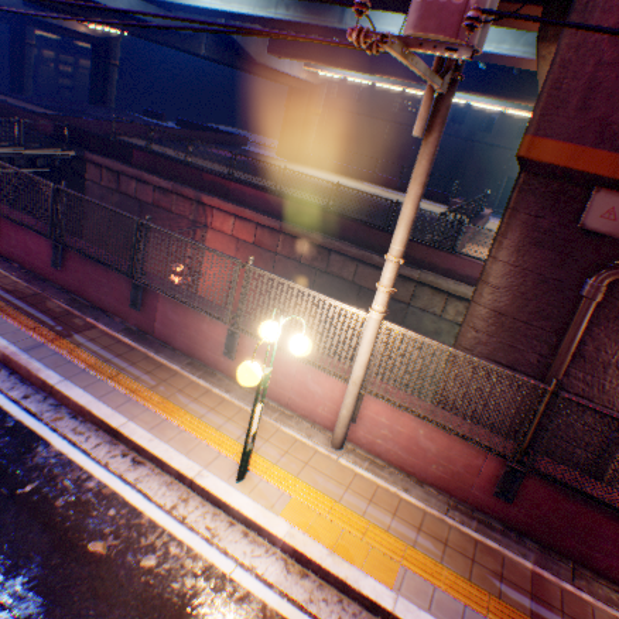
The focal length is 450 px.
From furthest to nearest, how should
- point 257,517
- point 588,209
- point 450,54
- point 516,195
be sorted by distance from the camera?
1. point 516,195
2. point 588,209
3. point 257,517
4. point 450,54

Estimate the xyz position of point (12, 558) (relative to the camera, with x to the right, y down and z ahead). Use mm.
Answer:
(-3054, 2523, 4860)

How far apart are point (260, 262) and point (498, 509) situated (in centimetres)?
1493

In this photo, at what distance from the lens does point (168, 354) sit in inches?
330

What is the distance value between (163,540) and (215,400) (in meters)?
2.42

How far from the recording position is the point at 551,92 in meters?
6.12

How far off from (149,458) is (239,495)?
1388mm

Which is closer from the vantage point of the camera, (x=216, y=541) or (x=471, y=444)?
(x=216, y=541)

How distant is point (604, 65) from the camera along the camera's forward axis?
5.72 metres

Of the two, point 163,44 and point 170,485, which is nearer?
point 170,485

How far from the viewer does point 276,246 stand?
19.3 meters

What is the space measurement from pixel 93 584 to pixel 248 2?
19743 millimetres

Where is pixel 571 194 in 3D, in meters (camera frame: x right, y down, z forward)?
(3.73, -1.67, 6.37)

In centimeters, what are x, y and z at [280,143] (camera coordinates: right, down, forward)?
(-275, -1584, 4135)

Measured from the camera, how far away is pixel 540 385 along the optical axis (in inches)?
223

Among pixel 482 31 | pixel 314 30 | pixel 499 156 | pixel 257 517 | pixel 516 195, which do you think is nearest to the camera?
pixel 482 31

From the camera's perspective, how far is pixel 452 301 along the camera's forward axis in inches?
653

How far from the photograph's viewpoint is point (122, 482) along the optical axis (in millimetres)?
5995

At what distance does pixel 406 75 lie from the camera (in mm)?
25659

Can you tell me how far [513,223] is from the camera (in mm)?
6839

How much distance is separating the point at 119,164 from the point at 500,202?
130 feet

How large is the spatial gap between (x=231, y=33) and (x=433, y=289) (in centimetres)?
1389

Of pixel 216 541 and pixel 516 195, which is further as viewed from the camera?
pixel 516 195
